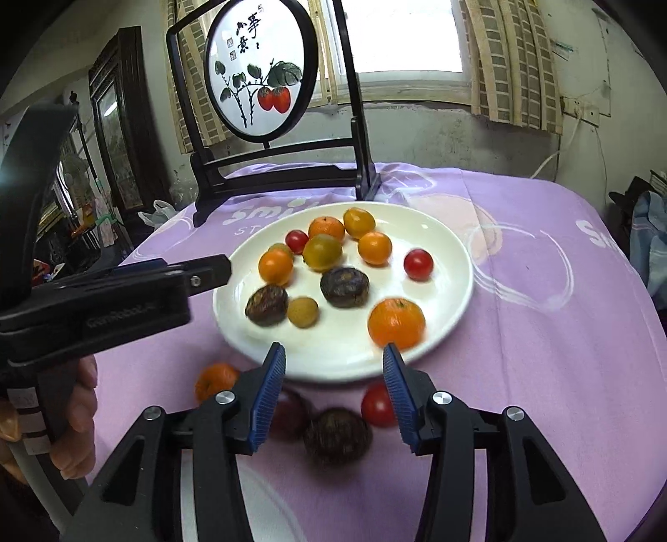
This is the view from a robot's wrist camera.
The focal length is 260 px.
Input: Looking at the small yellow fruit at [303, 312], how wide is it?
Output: 28 mm
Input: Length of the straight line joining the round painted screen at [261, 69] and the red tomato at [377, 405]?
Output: 452 mm
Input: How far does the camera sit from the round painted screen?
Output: 283 mm
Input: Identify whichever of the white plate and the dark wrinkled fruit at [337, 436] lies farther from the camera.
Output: the white plate
